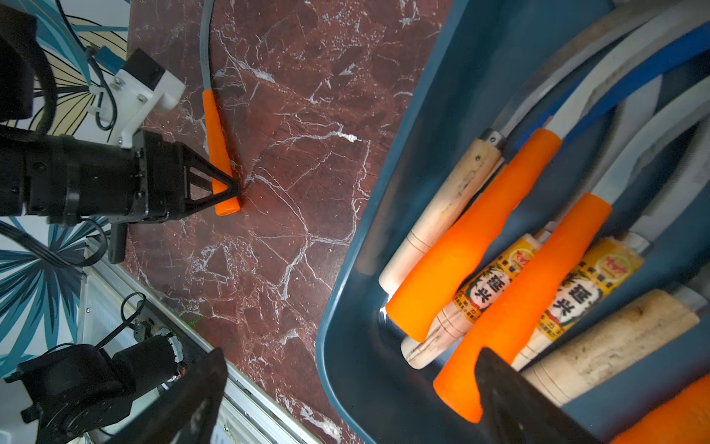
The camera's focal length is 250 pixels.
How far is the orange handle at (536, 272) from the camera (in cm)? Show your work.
True size ≈ 14.4 cm
Edges: (451, 408), (587, 194)
Size in pixels = √((587 - 451)² + (408 - 194)²) = 254 px
Depth = focal length · true size / size in pixels = 250 · 14.4 / 254 = 14.2 cm
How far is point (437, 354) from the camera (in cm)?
19.4
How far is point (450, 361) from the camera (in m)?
0.164
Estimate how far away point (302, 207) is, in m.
0.266
